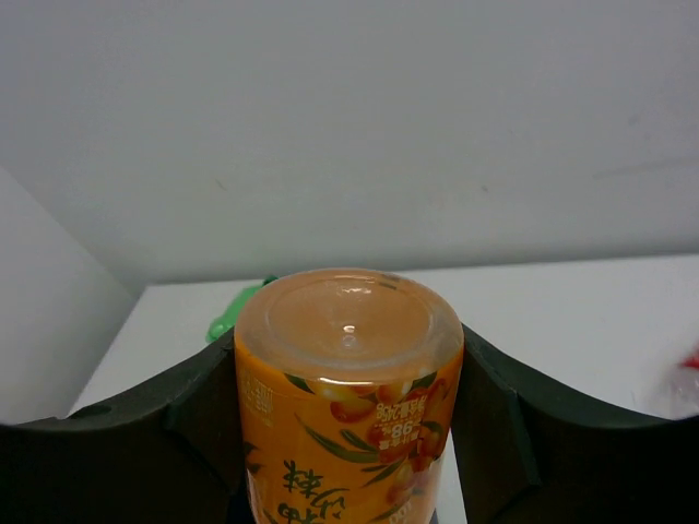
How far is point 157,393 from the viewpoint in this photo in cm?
8.4

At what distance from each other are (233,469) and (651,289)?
625 mm

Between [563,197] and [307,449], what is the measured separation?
555 mm

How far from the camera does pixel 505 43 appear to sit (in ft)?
1.418

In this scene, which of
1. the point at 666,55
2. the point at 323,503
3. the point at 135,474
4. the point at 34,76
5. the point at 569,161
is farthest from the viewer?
the point at 34,76

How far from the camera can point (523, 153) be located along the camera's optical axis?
522 millimetres

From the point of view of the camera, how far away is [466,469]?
11.5 cm

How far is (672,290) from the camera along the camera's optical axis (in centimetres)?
55.9

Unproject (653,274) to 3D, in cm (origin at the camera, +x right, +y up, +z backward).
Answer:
(40.7, -1.0, -58.3)

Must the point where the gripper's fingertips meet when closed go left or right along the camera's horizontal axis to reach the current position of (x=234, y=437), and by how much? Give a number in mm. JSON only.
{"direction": "left", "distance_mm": 30}

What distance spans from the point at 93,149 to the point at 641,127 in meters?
0.742

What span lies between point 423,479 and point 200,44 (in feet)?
1.752

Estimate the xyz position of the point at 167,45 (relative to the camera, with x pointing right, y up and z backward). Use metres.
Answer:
(-0.223, 0.262, -0.501)

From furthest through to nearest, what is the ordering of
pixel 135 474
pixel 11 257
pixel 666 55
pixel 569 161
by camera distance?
pixel 11 257, pixel 569 161, pixel 666 55, pixel 135 474

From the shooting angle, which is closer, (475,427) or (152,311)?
(475,427)

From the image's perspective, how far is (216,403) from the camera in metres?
0.099

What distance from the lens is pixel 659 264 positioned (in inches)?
23.30

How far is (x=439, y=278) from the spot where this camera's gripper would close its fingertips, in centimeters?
55.0

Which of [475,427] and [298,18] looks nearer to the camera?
[475,427]

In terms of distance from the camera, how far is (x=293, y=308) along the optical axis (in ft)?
0.379

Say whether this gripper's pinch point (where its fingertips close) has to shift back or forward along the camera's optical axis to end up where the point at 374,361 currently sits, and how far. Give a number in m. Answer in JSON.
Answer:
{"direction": "back", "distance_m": 0.052}

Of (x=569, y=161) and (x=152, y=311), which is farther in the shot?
(x=152, y=311)

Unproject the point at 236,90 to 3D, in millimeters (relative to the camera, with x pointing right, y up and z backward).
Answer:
(-151, 221, -532)

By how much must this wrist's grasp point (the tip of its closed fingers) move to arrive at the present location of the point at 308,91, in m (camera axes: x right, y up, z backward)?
(-0.056, 0.233, -0.365)

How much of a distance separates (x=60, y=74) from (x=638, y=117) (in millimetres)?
707

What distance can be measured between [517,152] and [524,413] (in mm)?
503

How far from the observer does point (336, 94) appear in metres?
0.511
